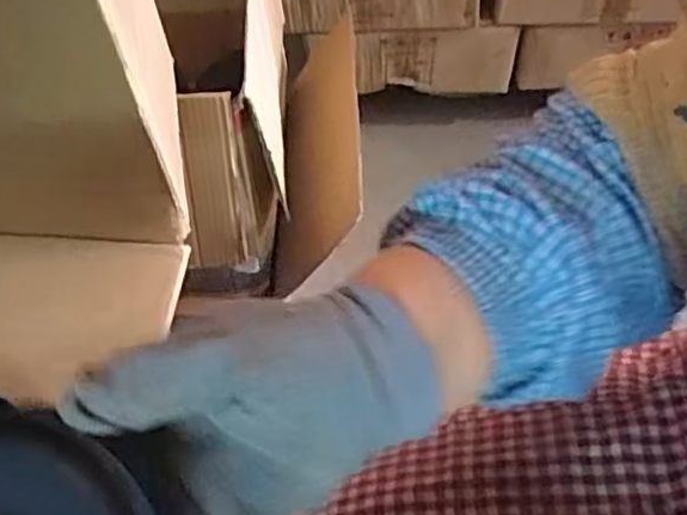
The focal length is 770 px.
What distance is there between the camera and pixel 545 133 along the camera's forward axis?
0.386 metres

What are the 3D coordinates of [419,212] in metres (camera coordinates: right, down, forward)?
(0.034, -0.021, 0.354)

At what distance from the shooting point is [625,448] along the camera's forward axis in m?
0.414

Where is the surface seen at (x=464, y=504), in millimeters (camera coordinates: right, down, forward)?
(61, 124, 412)

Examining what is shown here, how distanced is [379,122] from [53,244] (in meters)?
1.202

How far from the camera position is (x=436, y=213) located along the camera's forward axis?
0.345m

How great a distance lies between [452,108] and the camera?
69.25 inches

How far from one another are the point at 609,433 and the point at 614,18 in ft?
4.421

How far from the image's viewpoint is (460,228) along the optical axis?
0.334 m

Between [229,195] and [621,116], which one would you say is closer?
[621,116]

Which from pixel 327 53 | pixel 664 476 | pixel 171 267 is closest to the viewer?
pixel 664 476

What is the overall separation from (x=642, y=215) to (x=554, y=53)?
1383 millimetres

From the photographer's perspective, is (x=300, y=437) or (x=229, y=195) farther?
(x=229, y=195)

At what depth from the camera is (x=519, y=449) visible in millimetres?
425

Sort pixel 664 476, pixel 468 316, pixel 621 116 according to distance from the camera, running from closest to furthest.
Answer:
pixel 468 316 → pixel 621 116 → pixel 664 476

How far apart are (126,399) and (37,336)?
1.212 ft

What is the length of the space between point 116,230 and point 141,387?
1.281 ft

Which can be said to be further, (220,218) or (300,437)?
(220,218)

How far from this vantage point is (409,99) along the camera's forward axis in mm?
1725

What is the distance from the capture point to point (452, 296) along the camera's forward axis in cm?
31.9

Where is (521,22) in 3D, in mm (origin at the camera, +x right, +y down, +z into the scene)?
(365, -485, 1570)

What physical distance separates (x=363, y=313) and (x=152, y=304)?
1.135 feet

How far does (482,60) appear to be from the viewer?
1713 mm
